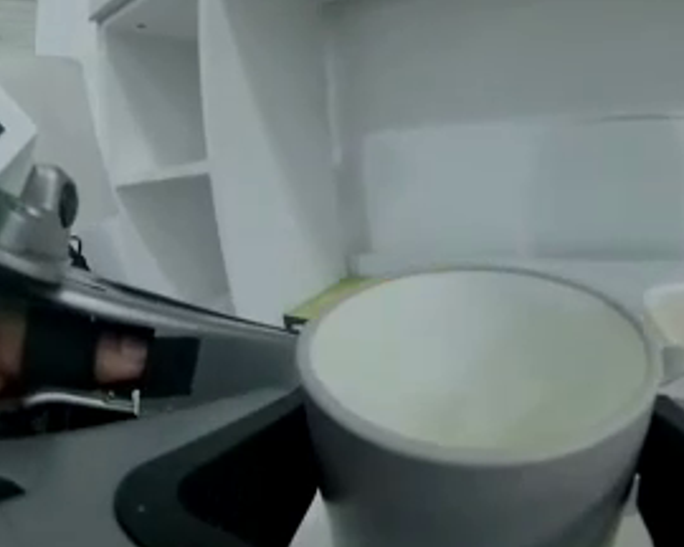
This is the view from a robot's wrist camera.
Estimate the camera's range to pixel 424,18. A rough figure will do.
Depth: 48 centimeters.

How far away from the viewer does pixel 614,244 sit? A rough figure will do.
43 centimeters or so.

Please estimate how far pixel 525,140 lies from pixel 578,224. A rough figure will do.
My estimate is 14 centimeters.

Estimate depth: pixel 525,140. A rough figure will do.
46 centimeters.

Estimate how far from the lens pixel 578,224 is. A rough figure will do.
45 centimeters or so.

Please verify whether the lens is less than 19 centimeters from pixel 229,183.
no

